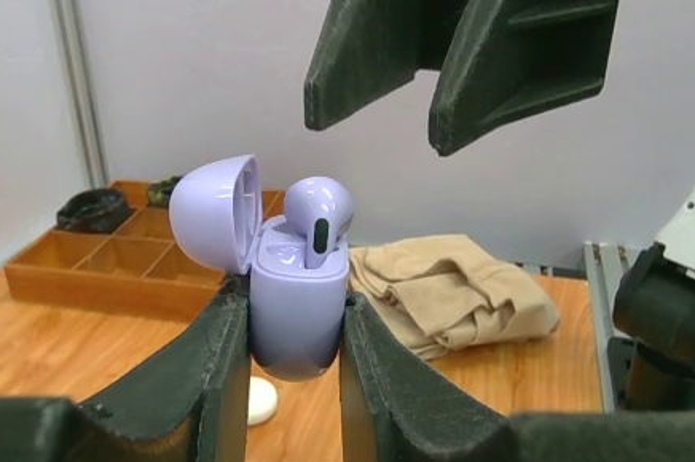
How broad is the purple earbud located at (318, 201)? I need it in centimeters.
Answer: 1.4 cm
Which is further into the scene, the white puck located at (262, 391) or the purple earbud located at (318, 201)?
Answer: The white puck
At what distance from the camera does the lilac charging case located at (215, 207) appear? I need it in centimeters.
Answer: 12.4 cm
